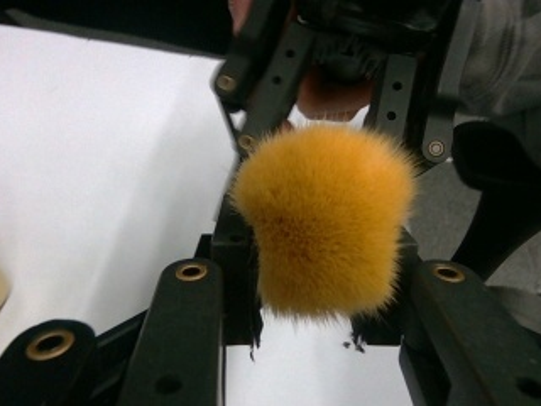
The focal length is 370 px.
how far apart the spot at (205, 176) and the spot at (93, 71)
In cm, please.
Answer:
roughly 20.0 cm
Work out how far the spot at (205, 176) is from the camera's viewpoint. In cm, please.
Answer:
34.1 cm or so.
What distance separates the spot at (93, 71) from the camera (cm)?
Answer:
About 41.2 cm.
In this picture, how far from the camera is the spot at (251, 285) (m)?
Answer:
0.087 m or so.
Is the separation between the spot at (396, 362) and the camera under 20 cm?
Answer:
No
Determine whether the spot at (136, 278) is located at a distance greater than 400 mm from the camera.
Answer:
No
